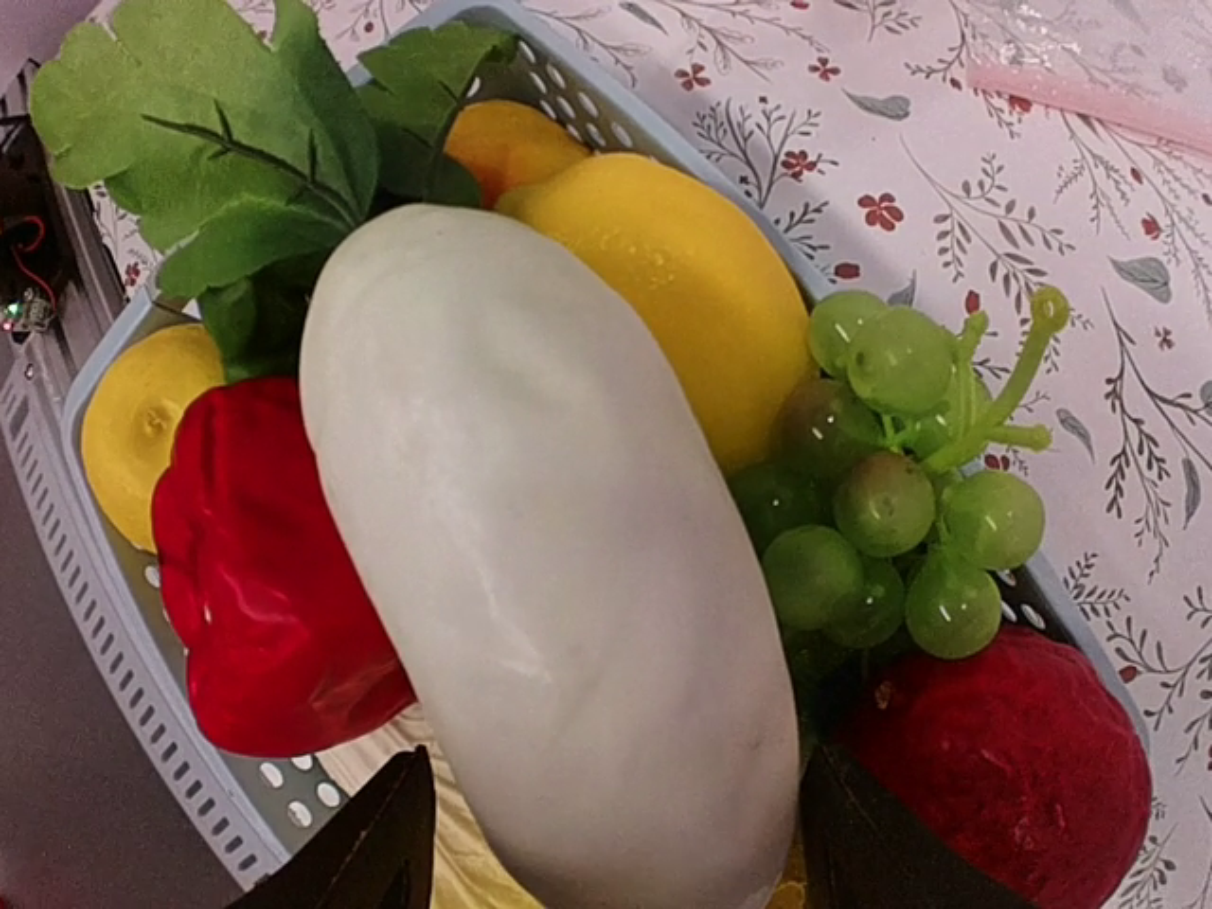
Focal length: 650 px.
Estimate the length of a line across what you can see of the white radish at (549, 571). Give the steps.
Real size ≈ 4.6 cm
Edges: (395, 643), (726, 489)
Apparent size = √((726 - 395)² + (643 - 489)²) = 365 px
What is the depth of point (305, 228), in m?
0.10
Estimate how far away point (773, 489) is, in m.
0.12
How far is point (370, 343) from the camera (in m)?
0.07
